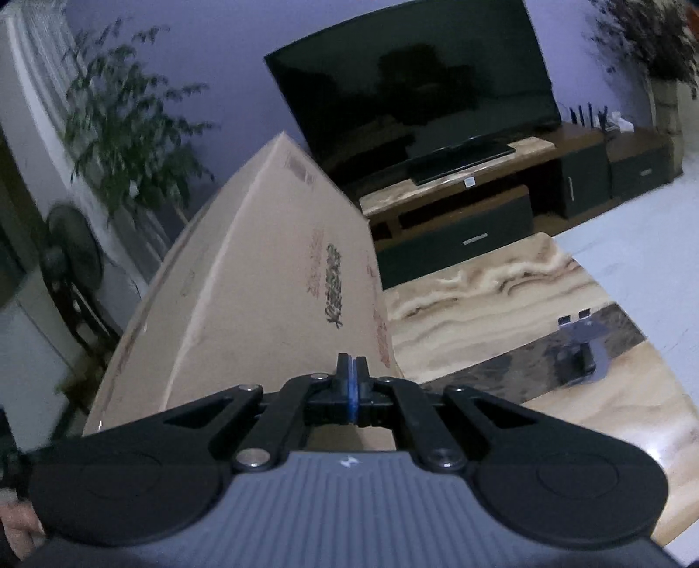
How much distance separates the camera from pixel (553,305)? [cm]
=> ~52.6 cm
How much distance separates the camera from pixel (522,224)? [cm]
=> ~119.4 cm
How much distance separates the camera from pixel (257,406)? [cm]
=> ~8.4 cm
How much distance separates the camera from pixel (382,122)? [cm]
=> ~114.4 cm
How much distance separates the camera from pixel (502,200)? [cm]
=> ~114.8 cm
How much distance separates the camera from pixel (500,485)? [cm]
=> ~4.4 cm
Kindly provide the distance between pixel (606,393) and pixel (553,305). [cm]
=> ~21.2 cm
